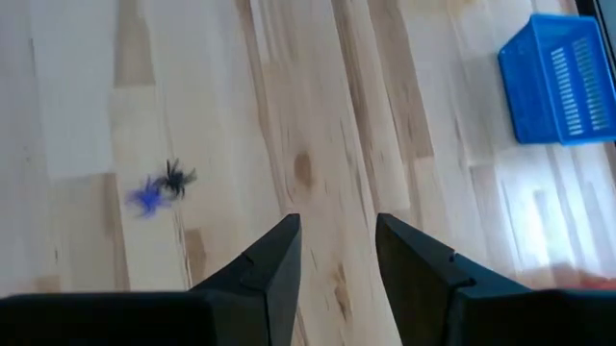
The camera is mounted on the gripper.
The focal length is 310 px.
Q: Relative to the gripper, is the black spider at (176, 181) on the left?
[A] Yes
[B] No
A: A
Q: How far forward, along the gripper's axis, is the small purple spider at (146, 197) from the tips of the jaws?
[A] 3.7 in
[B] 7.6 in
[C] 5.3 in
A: C
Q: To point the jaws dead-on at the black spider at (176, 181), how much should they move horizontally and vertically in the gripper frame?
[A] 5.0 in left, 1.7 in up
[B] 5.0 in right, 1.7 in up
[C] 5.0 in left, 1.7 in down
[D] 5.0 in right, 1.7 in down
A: C
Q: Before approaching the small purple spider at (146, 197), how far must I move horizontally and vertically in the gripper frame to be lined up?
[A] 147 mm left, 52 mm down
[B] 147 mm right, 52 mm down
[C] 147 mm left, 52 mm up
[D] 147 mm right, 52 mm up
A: A
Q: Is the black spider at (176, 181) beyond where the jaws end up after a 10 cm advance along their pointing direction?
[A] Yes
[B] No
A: A
